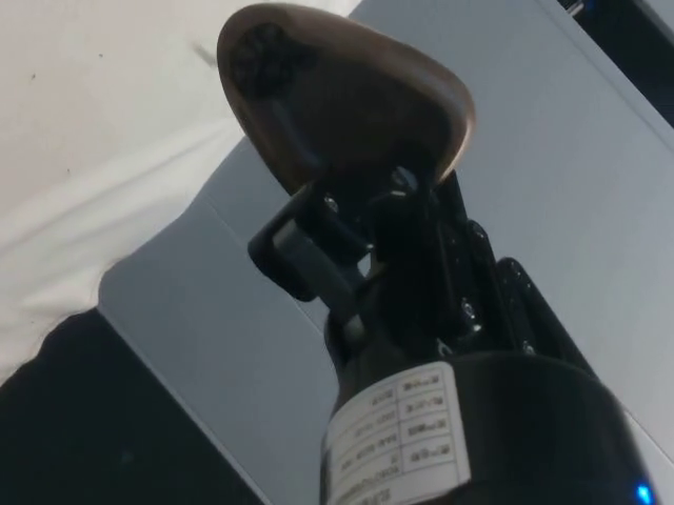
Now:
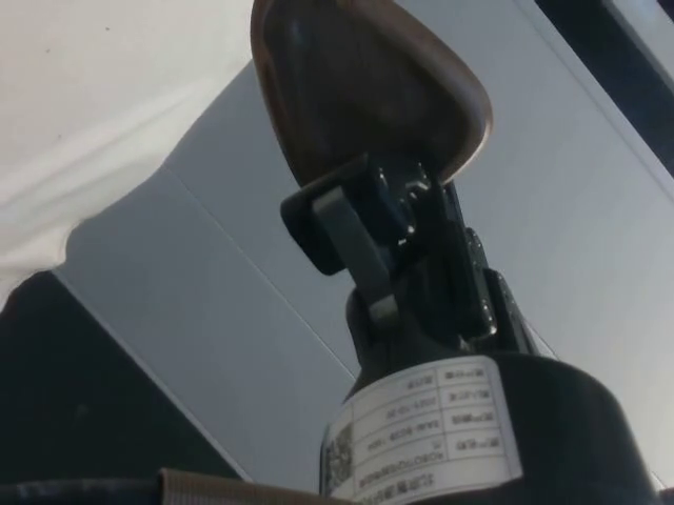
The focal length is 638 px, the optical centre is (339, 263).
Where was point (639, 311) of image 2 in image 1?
out of view
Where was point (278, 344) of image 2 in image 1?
[326, 393]
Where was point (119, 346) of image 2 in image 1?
[168, 394]
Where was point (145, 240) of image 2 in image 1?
[195, 286]
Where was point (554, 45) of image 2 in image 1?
[609, 77]
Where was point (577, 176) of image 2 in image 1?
[641, 213]
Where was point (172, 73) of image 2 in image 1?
[188, 106]
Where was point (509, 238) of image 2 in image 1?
[568, 280]
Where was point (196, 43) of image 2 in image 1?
[211, 74]
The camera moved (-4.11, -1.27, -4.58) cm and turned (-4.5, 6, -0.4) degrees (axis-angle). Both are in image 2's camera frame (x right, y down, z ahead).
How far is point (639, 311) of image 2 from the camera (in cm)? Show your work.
In image 1: out of view, so can't triangulate
Depth by eye ≈ 135.8 cm
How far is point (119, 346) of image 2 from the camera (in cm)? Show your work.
In image 1: (168, 394)
Lens distortion: small
Without the rotation = (168, 394) rotated by (4.5, -6, 0.4) degrees = (96, 345)
Shift in x = 96 - 119 = -23 px
Pixels from centre = 96 - 339 = -243 px
Depth = (focal length · move right - pixels from centre · move ahead) / shift = (638 · (-4.11) - (-243) · (-4.58)) / (-23) = (-2622.18 - 1112.94) / (-23) = -3735.12 / (-23) = 162.4 cm
